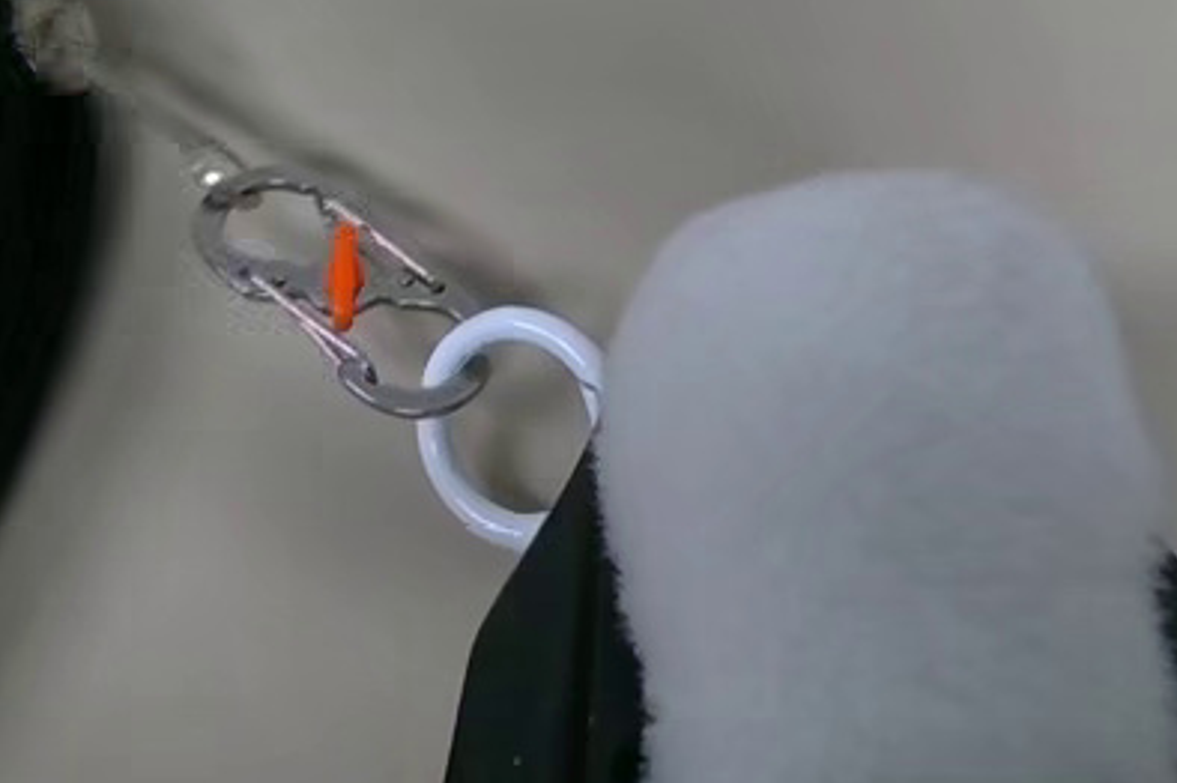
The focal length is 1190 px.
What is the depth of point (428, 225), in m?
0.132
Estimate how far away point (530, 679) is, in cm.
6.7
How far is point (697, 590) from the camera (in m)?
0.065
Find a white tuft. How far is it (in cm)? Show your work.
Pixel: (879, 482)
Edges: (629, 622), (1160, 555)
Size in pixels = √((1160 - 629)² + (622 - 555)²) = 535 px
Real size ≈ 3.1 cm
Depth = focal length · real size / size in pixels = 1190 · 3.1 / 535 = 6.9 cm
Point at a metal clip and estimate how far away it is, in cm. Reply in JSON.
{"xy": [401, 285], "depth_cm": 12.6}
